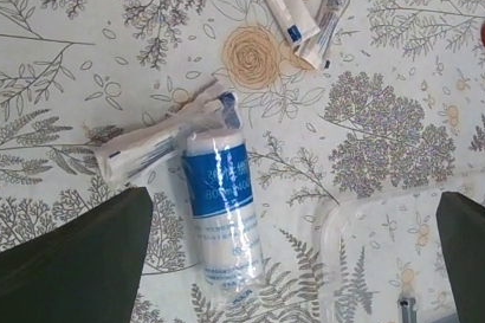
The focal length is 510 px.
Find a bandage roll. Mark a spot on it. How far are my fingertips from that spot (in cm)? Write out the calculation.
Where the fingertips would meet: pixel (295, 198), depth ≈ 14.9 cm
Bandage roll: pixel (214, 155), depth ≈ 26.2 cm
Forward = object depth - fingertip depth = 26.2 - 14.9 = 11.3 cm
Right of the fingertips ≈ -4.3 cm
Down from the fingertips ≈ -0.8 cm
Distance = √(forward² + right² + down²) = √(11.3² + (-4.3)² + (-0.8)²) = 12.1 cm
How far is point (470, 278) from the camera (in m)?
0.120
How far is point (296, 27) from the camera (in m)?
0.316
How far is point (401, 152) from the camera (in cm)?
37.6
